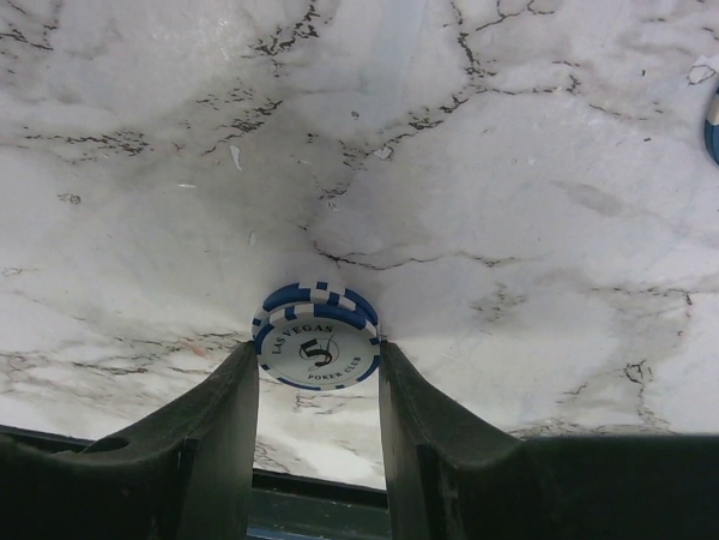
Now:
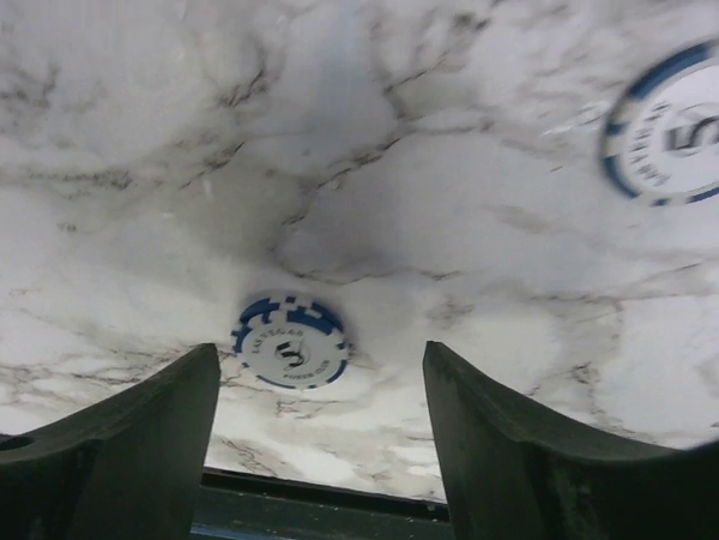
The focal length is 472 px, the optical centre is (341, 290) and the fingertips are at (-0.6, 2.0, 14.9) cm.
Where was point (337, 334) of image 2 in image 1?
[371, 328]
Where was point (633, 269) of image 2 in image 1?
[713, 259]
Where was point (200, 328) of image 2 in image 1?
[217, 315]
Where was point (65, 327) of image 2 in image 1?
[65, 311]
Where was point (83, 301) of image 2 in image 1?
[86, 283]
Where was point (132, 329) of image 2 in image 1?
[140, 315]
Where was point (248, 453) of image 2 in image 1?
[261, 448]
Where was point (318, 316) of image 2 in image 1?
[351, 306]
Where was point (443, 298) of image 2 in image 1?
[494, 287]
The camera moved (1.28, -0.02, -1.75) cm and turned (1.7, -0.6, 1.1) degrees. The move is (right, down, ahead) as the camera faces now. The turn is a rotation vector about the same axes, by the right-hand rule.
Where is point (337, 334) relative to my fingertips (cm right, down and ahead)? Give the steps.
Same point in image 1: (371, 328)
Lens distortion: small
Without the rotation = (371, 328) rotated by (-1.7, 0.6, -1.1) degrees = (377, 342)
Parallax in x = 377 − 337 = 40 px
Pixels from centre = 377 − 341 = 36 px
Depth = (focal length × move right − pixels from centre × move ahead) / parallax = (472 × 1.28 − 36 × (-1.75)) / 40 = (604.16 − (-63)) / 40 = 667.16 / 40 = 16.7 cm
Right of the camera = (x − centre x) × depth / focal length = (337 − 341) × 16.7 / 472 = -0.1 cm
Down from the camera = (y − centre y) × depth / focal length = (334 − 290) × 16.7 / 472 = 1.6 cm
Offset = (right, down, depth) − fingertips = (-0.1, 1.6, 16.7) − (-0.6, 2.0, 14.9) = (0.5, -0.4, 1.8) cm
Would the fingertips close on that exact spot? maybe
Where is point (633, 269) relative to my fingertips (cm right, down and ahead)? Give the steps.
Same point in image 1: (713, 259)
Lens distortion: small
Without the rotation = (713, 259) rotated by (-1.7, 0.6, -1.1) degrees = (720, 266)
Parallax in x = 720 − 633 = 87 px
Pixels from centre = 720 − 341 = 379 px
Depth = (focal length × move right − pixels from centre × move ahead) / parallax = (472 × 1.28 − 379 × (-1.75)) / 87 = (604.16 − (-663.25)) / 87 = 1267.41 / 87 = 14.6 cm
Right of the camera = (x − centre x) × depth / focal length = (633 − 341) × 14.6 / 472 = 9.0 cm
Down from the camera = (y − centre y) × depth / focal length = (269 − 290) × 14.6 / 472 = -0.6 cm
Offset = (right, down, depth) − fingertips = (9.0, -0.6, 14.6) − (-0.6, 2.0, 14.9) = (9.6, -2.6, -0.3) cm
Would the fingertips close on that exact spot? no
